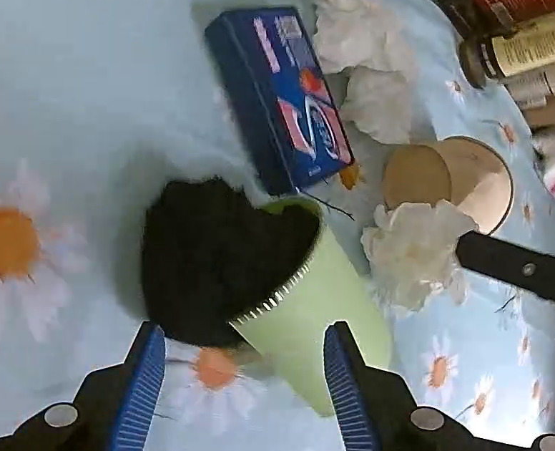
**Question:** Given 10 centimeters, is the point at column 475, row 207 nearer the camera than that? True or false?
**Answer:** False

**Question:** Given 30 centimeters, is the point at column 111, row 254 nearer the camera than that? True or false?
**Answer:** True

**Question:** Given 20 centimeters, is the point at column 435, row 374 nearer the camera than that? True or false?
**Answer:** False

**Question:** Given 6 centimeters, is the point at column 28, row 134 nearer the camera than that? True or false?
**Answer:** False

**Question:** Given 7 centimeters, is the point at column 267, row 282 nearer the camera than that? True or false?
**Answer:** False

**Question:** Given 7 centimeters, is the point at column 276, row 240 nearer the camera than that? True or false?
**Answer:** False

